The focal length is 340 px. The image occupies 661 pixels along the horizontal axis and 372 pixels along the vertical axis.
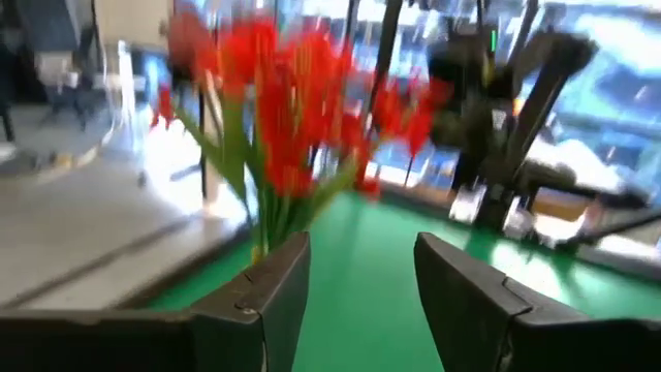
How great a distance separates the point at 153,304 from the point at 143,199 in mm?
2268

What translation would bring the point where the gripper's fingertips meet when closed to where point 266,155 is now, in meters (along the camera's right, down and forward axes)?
(-0.050, -0.039, 0.092)

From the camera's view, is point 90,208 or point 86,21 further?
point 86,21

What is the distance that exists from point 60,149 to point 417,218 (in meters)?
3.394

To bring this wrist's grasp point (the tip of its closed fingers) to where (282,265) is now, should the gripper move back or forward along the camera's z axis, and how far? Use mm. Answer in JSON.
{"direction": "back", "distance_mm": 31}

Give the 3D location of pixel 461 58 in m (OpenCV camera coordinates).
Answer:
(0.156, -0.160, 0.406)

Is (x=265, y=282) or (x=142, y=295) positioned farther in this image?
(x=142, y=295)

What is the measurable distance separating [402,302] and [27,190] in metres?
2.802

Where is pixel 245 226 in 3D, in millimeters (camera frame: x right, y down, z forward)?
(-145, 61, 549)

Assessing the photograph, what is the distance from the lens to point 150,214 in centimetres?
220.1

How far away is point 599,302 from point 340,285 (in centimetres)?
40.7

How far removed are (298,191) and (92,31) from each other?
4272mm

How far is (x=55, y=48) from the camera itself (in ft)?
10.574

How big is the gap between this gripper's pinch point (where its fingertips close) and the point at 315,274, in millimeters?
396

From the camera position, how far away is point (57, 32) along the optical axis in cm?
320.9

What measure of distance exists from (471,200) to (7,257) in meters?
2.131

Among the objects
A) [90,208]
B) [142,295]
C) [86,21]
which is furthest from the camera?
[86,21]

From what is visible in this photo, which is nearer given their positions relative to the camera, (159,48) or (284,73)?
(284,73)

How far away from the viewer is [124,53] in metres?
3.524

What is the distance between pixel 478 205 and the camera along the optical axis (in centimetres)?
72.7

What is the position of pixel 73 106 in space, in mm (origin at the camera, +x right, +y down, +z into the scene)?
(-2677, -851, 3410)

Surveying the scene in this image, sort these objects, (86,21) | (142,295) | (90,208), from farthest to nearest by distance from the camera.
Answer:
(86,21) → (90,208) → (142,295)

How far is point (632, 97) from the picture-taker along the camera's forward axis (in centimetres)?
267.8

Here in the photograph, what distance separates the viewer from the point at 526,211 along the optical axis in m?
0.687

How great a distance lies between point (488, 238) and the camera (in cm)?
65.9

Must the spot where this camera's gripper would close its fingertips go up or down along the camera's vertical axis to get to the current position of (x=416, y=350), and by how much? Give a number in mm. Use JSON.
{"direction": "down", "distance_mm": 168}

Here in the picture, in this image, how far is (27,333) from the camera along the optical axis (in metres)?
0.035
